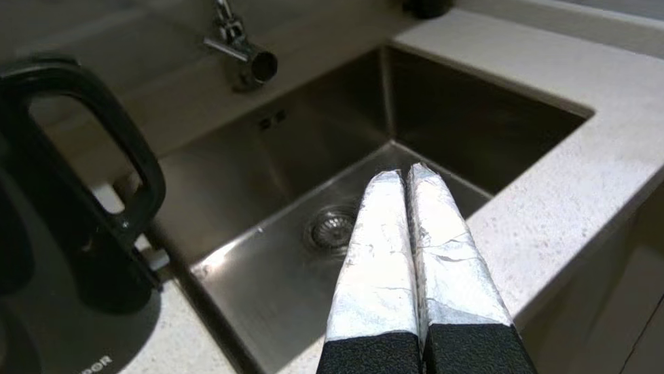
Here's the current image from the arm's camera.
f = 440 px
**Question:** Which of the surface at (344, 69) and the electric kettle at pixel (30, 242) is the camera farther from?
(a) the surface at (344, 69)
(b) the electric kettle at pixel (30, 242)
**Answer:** (a) the surface at (344, 69)

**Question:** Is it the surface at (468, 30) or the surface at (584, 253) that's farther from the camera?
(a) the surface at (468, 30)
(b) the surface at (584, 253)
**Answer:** (a) the surface at (468, 30)

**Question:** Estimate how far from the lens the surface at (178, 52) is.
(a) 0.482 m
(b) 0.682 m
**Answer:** (b) 0.682 m

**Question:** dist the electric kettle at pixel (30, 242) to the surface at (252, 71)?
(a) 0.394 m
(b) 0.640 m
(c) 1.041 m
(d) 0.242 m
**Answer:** (a) 0.394 m

